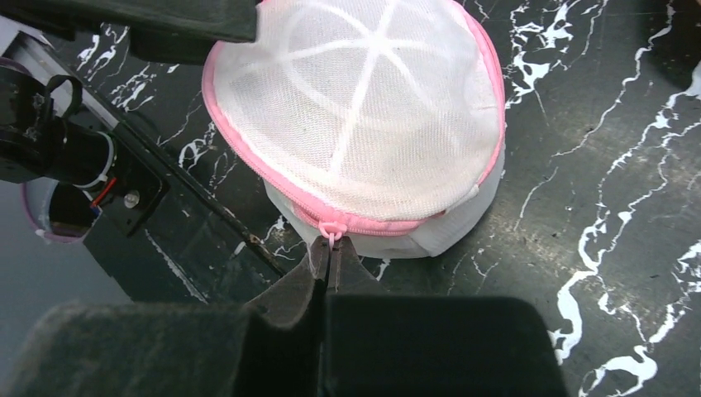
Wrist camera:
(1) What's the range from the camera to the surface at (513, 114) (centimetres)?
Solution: Looks like 27.0 centimetres.
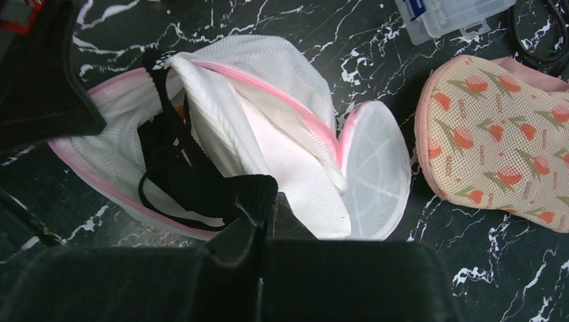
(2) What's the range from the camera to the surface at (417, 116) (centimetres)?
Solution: Looks like 30.7 centimetres.
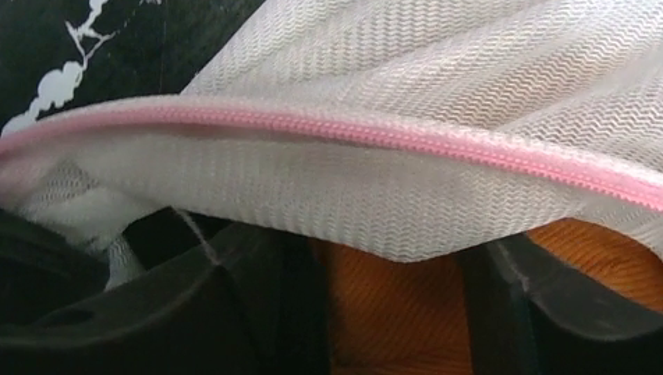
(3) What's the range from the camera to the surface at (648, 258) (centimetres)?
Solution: Looks like 11.7 centimetres.
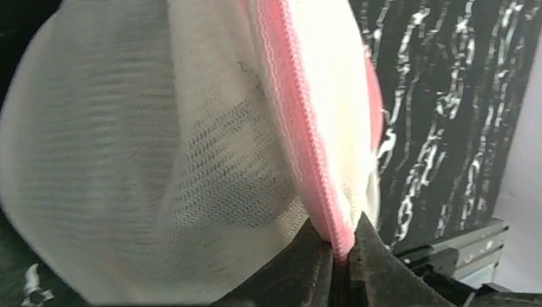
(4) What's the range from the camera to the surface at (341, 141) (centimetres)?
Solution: Looks like 11.2 centimetres.
